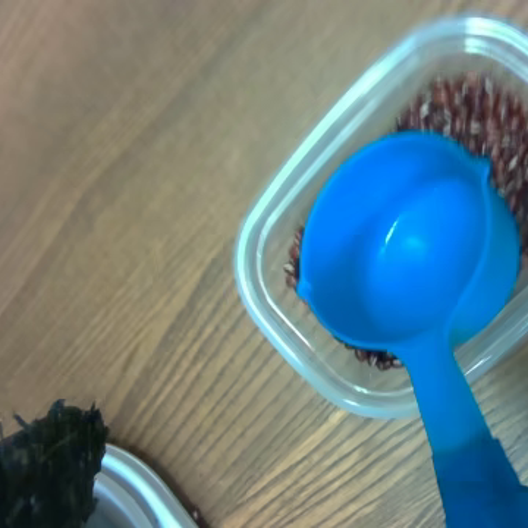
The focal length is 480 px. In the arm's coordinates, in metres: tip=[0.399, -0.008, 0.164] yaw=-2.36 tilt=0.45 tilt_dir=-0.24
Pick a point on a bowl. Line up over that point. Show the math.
Bowl: at (468, 43)
Spot straight below the gripper: (415, 311)
Offset right in the image ≈ 0.025 m
Offset up in the image ≈ 0.117 m
Image right, in the arm's axes = (cos(yaw), sin(yaw)) = (cos(-2.36), sin(-2.36)) = (-0.710, -0.704)
Image up, in the arm's axes = (-sin(yaw), cos(yaw)) = (0.704, -0.710)
Move = offset right × image right + offset up × image up = 0.025 × (-0.710, -0.704) + 0.117 × (0.704, -0.710) = (0.065, -0.101) m
New position = tip + move = (0.399, -0.008) + (0.065, -0.101) = (0.464, -0.109) m
Distance to move = √(0.065² + (-0.101)²) = 0.120 m
Lined up before moving (within 0.02 m)? 0.120 ≥ 0.02, so no
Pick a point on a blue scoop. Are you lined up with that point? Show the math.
Blue scoop: at (371, 299)
Spot straight below the gripper: (415, 311)
Offset right in the image ≈ -0.013 m
Offset up in the image ≈ 0.014 m
Image right, in the arm's axes = (cos(yaw), sin(yaw)) = (cos(-2.36), sin(-2.36)) = (-0.710, -0.704)
Image up, in the arm's axes = (-sin(yaw), cos(yaw)) = (0.704, -0.710)
Move = offset right × image right + offset up × image up = -0.013 × (-0.710, -0.704) + 0.014 × (0.704, -0.710) = (0.019, -0.001) m
New position = tip + move = (0.399, -0.008) + (0.019, -0.001) = (0.418, -0.009) m
Distance to move = √(0.019² + (-0.001)²) = 0.019 m
Lined up (within 0.02 m)? 0.019 < 0.02, so yes
